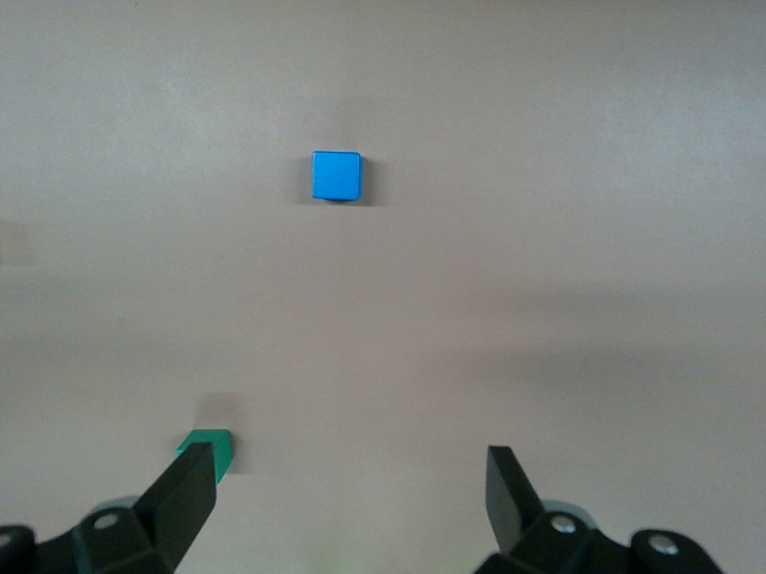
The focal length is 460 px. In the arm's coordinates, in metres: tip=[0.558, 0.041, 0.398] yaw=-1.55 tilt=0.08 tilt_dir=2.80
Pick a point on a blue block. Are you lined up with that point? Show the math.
Blue block: pixel (336, 168)
Going straight down, the gripper lands at: (382, 275)
Error right in the picture ≈ -0.045 m
Error up in the picture ≈ 0.124 m
Picture right, in the arm's axes = (cos(yaw), sin(yaw)) = (cos(-1.55), sin(-1.55)) = (0.021, -1.000)
Picture up, in the arm's axes = (-sin(yaw), cos(yaw)) = (1.000, 0.021)
Move = error right × picture right + error up × picture up = -0.045 × (0.021, -1.000) + 0.124 × (1.000, 0.021) = (0.123, 0.048) m
Goal = tip + move = (0.558, 0.041) + (0.123, 0.048) = (0.681, 0.089) m
Length of the move = √(0.123² + 0.048²) = 0.132 m
Lined up (within 0.02 m)? 0.132 ≥ 0.02, so no
